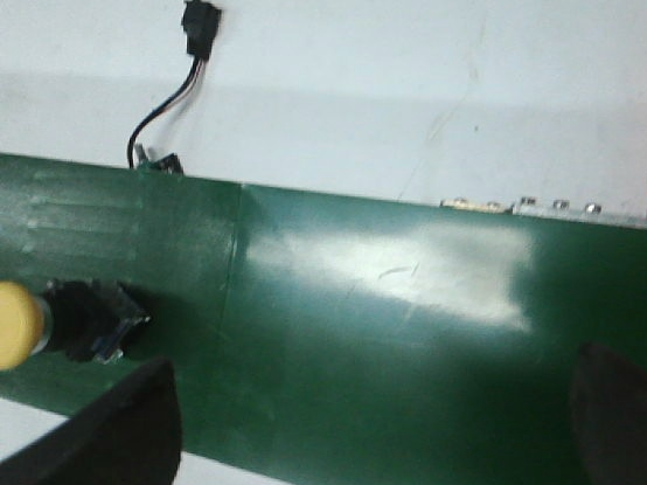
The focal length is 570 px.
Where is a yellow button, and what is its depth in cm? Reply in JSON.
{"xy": [21, 317], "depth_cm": 25.6}
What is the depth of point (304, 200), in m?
0.292
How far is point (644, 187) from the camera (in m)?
0.310
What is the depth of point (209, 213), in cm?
30.7
